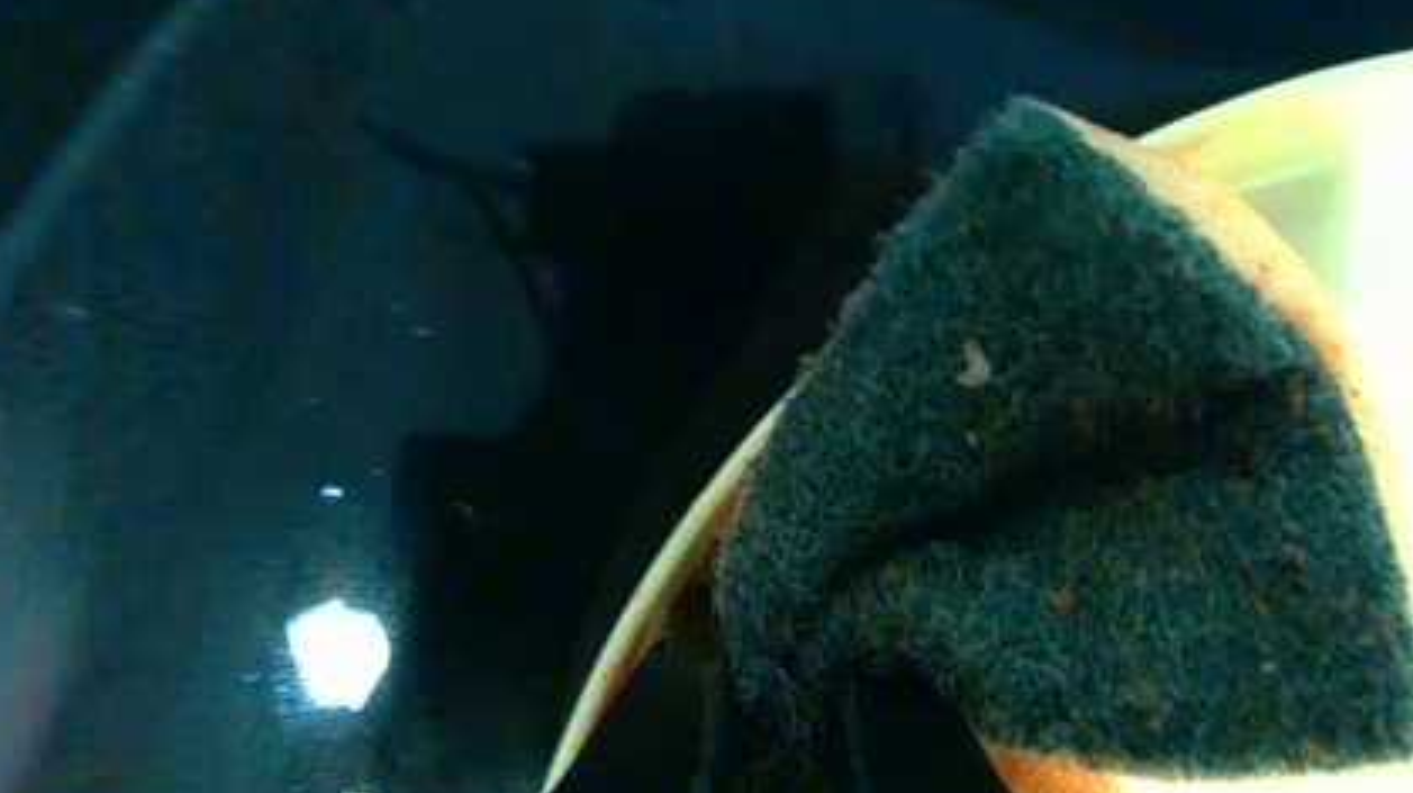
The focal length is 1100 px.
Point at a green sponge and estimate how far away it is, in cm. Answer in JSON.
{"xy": [1063, 514], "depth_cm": 8.3}
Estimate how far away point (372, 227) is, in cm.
10.2
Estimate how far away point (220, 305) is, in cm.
10.1
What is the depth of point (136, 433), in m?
0.100
